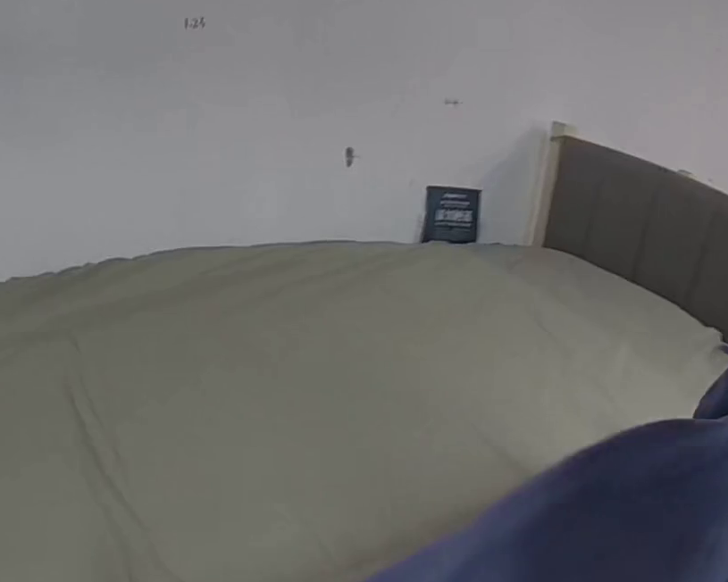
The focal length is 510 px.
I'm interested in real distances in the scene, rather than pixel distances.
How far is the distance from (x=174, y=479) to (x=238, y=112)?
2.728ft

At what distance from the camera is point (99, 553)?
0.292m

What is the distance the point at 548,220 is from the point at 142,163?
1030 mm

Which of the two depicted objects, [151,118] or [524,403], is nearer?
[524,403]

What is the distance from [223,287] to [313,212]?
0.437m

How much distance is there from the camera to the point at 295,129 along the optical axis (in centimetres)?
108.8

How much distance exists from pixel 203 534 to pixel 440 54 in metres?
1.191

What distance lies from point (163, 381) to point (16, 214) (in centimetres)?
61.9

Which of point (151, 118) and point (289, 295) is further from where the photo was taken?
point (151, 118)

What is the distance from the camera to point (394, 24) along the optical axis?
43.73 inches

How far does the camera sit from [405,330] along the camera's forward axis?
2.375ft

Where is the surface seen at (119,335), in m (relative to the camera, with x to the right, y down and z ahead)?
(-0.313, 0.048, 0.604)

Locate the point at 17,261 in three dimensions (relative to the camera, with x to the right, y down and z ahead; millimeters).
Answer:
(-679, -101, 871)

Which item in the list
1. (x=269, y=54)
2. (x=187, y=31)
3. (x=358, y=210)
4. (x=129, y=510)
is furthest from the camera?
(x=358, y=210)

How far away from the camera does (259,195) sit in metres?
1.096

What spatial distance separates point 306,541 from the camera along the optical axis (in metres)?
0.349

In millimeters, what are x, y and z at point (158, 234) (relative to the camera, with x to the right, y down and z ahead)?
(-415, -133, 1010)

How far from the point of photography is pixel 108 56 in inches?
33.45

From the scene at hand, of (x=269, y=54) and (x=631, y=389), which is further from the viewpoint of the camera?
(x=269, y=54)

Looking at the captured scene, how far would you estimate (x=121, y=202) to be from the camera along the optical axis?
95.0 centimetres

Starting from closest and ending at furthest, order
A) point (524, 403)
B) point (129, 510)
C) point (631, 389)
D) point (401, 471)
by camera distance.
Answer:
point (129, 510) → point (401, 471) → point (524, 403) → point (631, 389)

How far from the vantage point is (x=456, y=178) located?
133.2 cm

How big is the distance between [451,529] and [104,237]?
88.0 centimetres
